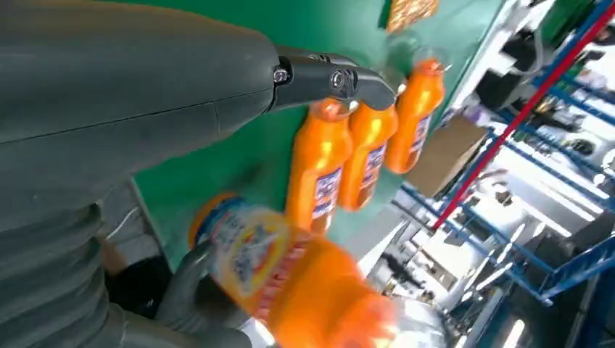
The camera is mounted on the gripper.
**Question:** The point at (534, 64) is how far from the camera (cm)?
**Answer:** Roughly 73.2 cm.

